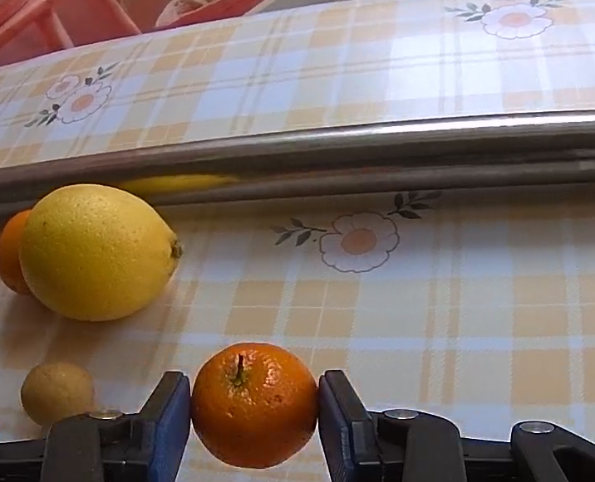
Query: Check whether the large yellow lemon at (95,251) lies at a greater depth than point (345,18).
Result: no
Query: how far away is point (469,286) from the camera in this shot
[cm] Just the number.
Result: 21.4
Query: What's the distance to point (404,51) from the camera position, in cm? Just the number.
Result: 31.4
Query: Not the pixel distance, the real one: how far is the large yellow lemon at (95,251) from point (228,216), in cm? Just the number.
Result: 6.9
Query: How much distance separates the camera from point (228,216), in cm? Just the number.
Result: 27.0
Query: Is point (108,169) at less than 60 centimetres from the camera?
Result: yes
